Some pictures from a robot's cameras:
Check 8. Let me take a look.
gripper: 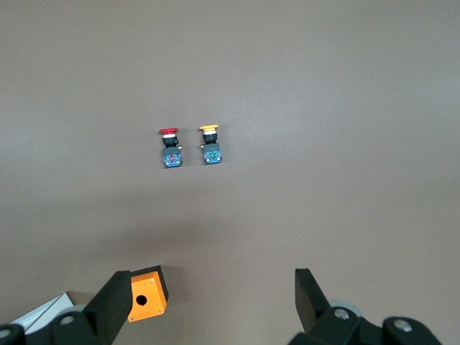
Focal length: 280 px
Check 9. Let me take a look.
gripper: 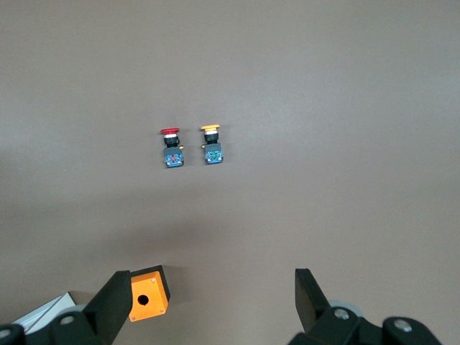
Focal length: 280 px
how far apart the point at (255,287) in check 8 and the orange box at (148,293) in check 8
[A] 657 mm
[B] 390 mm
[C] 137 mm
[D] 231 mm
D
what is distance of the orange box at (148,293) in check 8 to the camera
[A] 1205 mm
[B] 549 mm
B
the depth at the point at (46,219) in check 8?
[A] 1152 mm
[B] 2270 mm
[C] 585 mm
C
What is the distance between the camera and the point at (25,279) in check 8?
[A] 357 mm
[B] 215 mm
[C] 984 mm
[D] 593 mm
D
